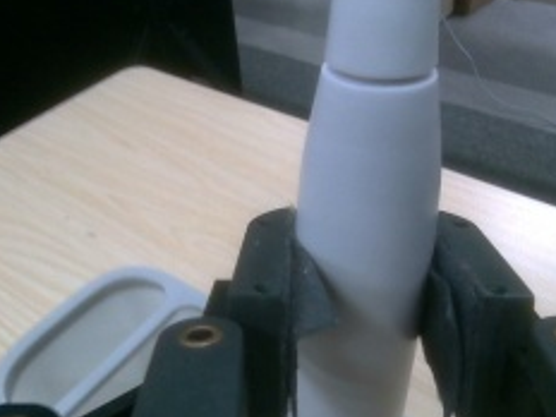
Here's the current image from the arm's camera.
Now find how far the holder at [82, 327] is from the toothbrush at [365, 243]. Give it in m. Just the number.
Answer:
0.163
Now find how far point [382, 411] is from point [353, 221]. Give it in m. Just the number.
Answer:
0.041
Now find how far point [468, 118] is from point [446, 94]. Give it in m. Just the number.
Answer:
0.130
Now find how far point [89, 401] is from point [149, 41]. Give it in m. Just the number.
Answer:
1.192
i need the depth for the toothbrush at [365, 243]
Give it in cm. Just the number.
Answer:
8.4
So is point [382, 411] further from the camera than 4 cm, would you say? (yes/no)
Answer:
yes
